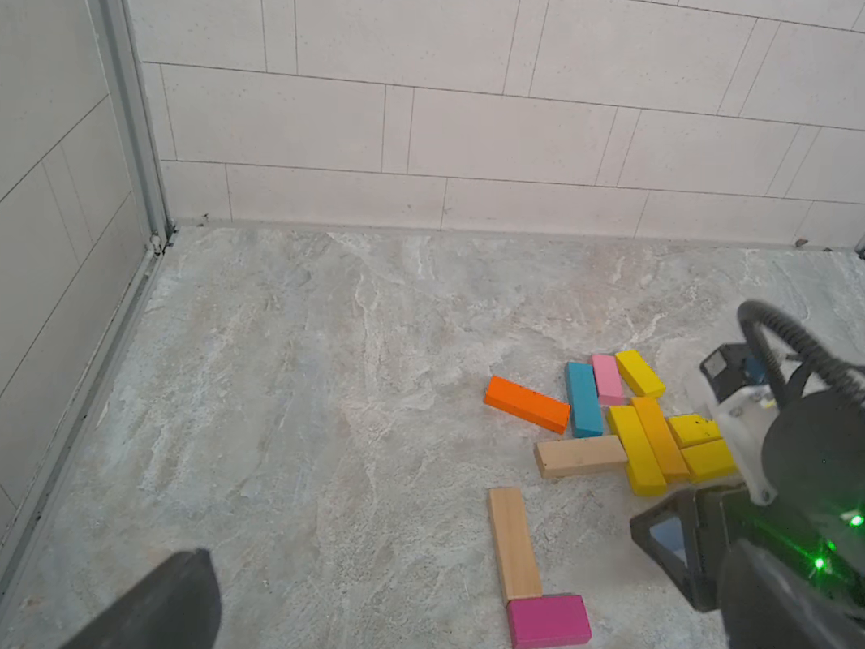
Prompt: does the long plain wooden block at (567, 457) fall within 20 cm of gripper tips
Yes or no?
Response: No

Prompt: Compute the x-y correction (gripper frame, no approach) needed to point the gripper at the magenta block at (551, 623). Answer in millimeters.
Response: Aligning the claw with the magenta block at (551, 623) in the tool frame takes 59 mm to the right and 320 mm down.

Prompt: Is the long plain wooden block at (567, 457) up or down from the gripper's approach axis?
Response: In the gripper's frame, the vertical direction toward the long plain wooden block at (567, 457) is down.

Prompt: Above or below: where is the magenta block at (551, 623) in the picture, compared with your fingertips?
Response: In the picture, the magenta block at (551, 623) is below the fingertips.

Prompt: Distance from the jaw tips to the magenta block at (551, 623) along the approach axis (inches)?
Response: In the pointing direction, the distance still to close between the jaws and the magenta block at (551, 623) is 7.3 in.

